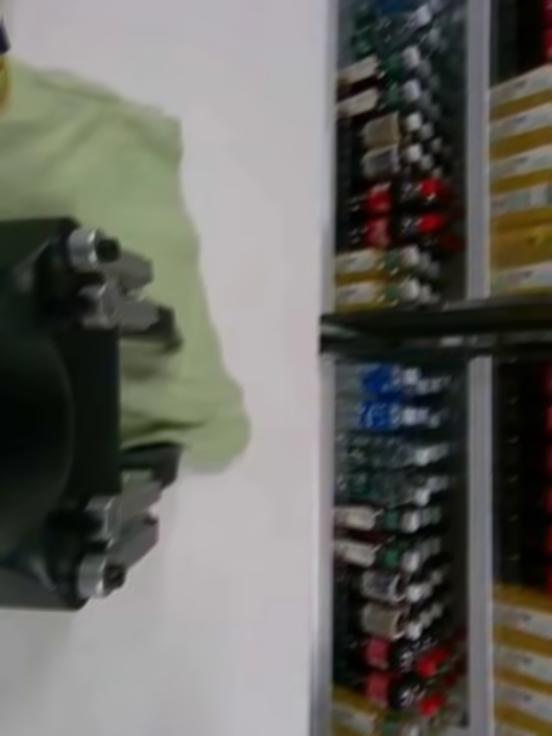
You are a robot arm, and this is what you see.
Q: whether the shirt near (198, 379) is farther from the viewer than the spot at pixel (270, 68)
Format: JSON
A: {"estimate": false}
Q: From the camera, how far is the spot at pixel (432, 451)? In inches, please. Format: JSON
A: {"estimate_in": 40.9}
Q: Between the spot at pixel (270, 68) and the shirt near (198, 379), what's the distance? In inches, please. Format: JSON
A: {"estimate_in": 8.1}
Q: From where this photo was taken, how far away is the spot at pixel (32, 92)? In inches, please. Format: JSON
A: {"estimate_in": 7.7}
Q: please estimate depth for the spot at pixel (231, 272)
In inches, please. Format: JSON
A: {"estimate_in": 11.1}
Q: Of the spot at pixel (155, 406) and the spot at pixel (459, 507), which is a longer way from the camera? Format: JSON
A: {"estimate": "spot at pixel (459, 507)"}
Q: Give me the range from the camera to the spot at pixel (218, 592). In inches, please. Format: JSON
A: {"estimate_in": 10.5}
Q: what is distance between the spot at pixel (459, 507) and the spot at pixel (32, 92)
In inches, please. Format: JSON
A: {"estimate_in": 46.3}
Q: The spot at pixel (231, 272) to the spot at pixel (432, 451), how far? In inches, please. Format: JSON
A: {"estimate_in": 34.1}
